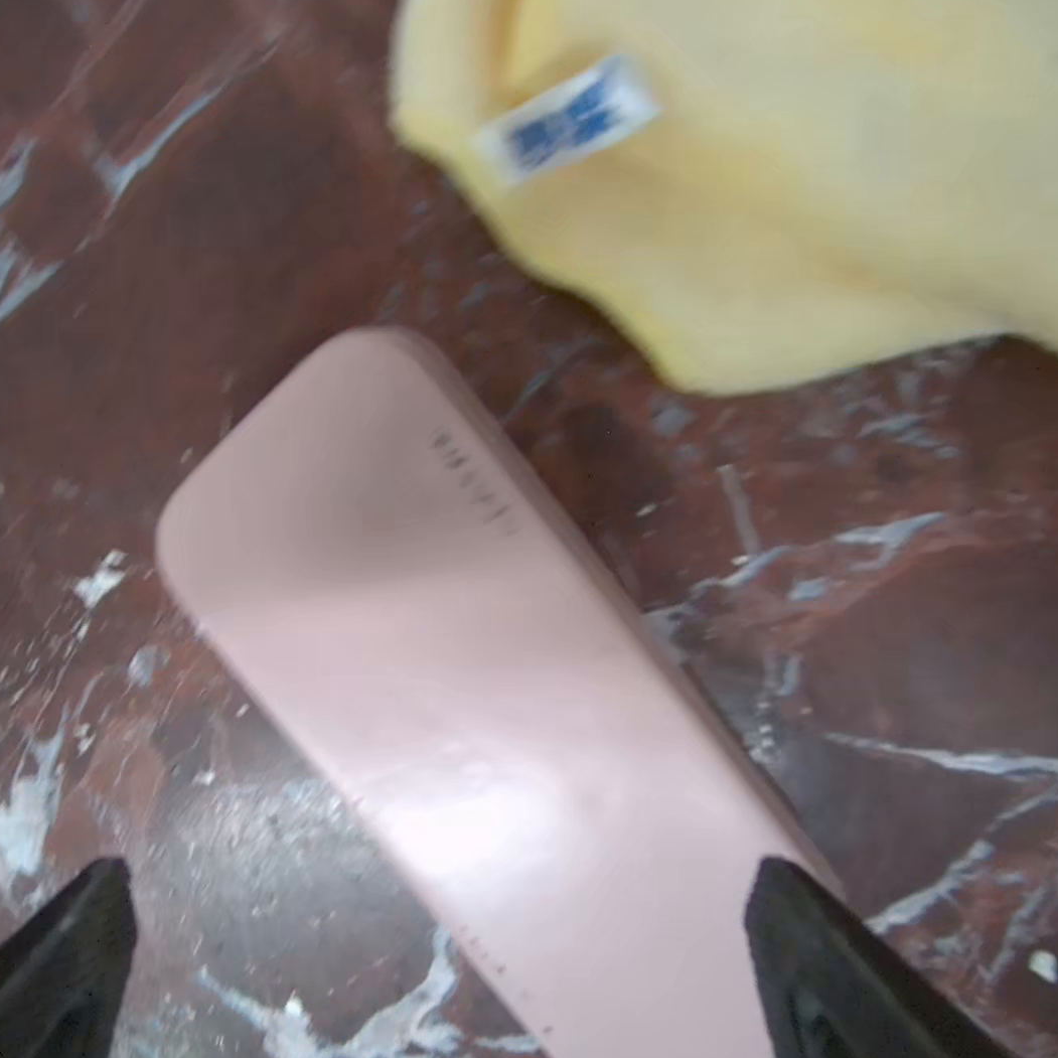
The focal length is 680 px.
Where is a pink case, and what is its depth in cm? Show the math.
Position in the image: (382, 569)
Edge pixels: (377, 838), (643, 626)
Size in pixels = √((643 − 377)² + (838 − 626)²) = 340 px
Real size ≈ 6.9 cm
Distance from the camera = focal length × real size / size in pixels = 680 × 6.9 / 340 = 13.8 cm
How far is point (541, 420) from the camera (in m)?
0.154
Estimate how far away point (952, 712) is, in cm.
15.3
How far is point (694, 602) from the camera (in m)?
0.156
